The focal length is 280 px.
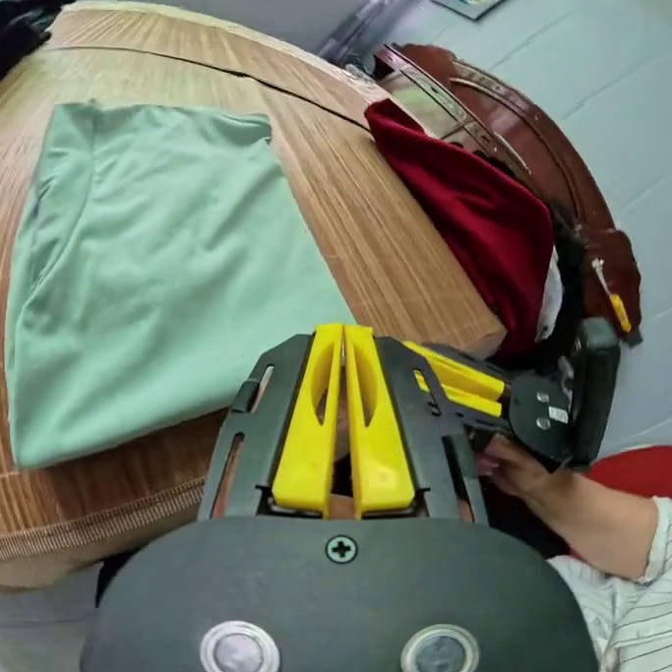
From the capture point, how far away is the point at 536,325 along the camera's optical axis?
0.816 metres

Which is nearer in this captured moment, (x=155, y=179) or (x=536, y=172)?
(x=155, y=179)

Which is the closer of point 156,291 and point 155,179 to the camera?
point 156,291

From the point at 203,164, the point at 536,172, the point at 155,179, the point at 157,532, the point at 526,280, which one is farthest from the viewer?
the point at 536,172

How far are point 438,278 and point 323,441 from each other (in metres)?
0.577

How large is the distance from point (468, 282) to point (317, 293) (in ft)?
1.782

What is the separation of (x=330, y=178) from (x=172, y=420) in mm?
514

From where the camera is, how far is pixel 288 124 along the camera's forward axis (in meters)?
0.526

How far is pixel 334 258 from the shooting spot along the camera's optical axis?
15.23 inches

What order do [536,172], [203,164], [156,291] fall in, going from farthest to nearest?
1. [536,172]
2. [203,164]
3. [156,291]

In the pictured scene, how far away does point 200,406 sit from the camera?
0.189 metres

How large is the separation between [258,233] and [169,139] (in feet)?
0.644

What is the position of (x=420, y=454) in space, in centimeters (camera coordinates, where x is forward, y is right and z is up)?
(7.1, 2.3, -3.3)

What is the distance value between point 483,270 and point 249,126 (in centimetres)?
67.0

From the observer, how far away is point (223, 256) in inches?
10.40

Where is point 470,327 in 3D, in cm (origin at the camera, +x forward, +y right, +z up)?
(57.2, 29.8, 1.9)

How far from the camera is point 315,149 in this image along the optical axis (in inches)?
21.16

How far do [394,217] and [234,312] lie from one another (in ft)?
1.601

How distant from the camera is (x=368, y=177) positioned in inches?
24.95

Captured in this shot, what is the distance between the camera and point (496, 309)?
72.7 centimetres

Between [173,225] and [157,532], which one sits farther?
[173,225]

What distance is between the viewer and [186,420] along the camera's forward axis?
0.191 meters

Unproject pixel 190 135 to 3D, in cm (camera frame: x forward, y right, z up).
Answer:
(30.5, -21.1, 28.7)
